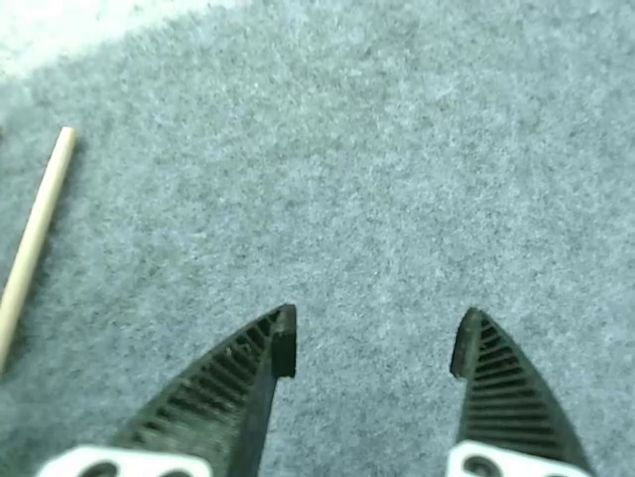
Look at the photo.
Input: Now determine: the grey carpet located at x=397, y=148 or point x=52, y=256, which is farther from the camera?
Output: grey carpet located at x=397, y=148
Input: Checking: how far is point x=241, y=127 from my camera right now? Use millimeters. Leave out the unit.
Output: 156
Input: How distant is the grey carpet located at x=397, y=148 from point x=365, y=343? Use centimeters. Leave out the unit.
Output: 7.1
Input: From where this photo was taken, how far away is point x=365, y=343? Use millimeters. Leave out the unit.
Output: 146
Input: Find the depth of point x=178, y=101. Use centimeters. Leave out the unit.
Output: 15.5
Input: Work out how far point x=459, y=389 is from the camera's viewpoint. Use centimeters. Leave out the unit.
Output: 14.7
